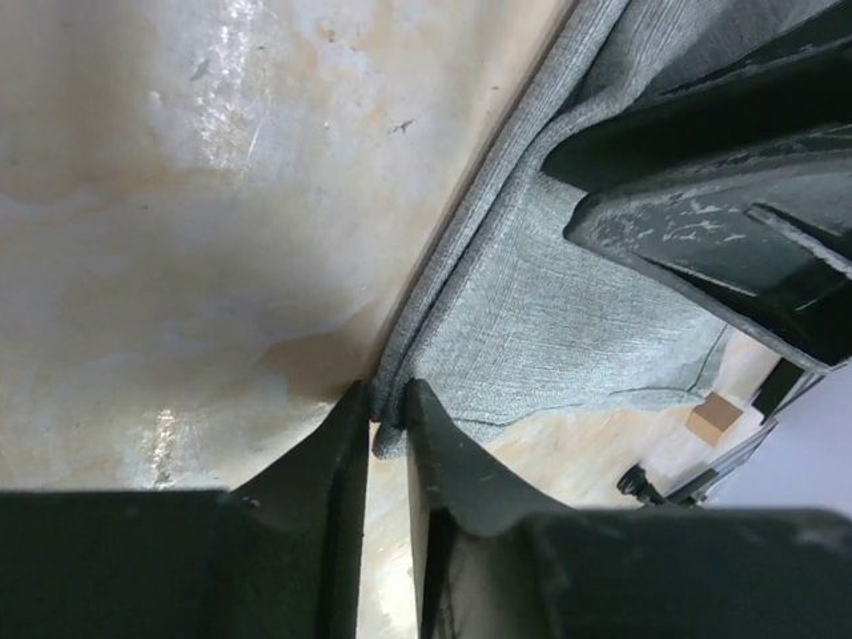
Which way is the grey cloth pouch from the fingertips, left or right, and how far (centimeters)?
4.7 centimetres right, roughly.
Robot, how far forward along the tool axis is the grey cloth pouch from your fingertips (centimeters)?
3.2 centimetres more.
